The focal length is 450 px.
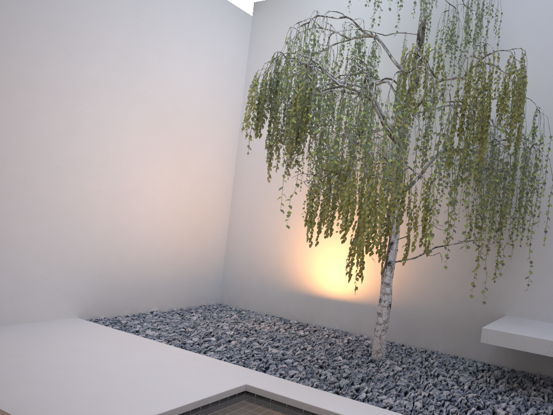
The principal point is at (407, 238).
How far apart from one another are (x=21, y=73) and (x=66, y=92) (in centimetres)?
30

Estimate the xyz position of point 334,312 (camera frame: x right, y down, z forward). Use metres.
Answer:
(-0.67, 0.72, 4.43)

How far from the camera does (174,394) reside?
2.40m

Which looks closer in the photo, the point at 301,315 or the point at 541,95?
the point at 541,95

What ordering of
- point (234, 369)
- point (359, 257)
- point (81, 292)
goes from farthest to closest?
1. point (81, 292)
2. point (234, 369)
3. point (359, 257)

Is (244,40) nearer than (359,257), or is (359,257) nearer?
(359,257)

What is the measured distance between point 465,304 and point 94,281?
125 inches

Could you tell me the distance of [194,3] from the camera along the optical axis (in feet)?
14.5

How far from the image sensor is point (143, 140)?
4117 millimetres

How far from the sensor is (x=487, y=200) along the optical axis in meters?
3.02

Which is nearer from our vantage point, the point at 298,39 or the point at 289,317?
the point at 298,39

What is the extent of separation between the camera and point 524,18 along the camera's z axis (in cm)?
373

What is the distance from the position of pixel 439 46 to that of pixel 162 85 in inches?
113

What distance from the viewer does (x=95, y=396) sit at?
2284mm

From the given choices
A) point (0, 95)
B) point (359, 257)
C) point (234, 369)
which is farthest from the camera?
point (0, 95)

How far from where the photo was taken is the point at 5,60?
317 centimetres

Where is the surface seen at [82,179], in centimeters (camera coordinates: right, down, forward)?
(-263, -48, 369)

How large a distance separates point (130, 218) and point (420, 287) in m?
2.69

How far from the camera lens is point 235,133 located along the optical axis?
504 cm

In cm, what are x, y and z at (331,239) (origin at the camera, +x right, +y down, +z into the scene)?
(-71, 1, 447)

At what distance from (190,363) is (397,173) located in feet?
5.85

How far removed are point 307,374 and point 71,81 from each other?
116 inches

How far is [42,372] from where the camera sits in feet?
8.28
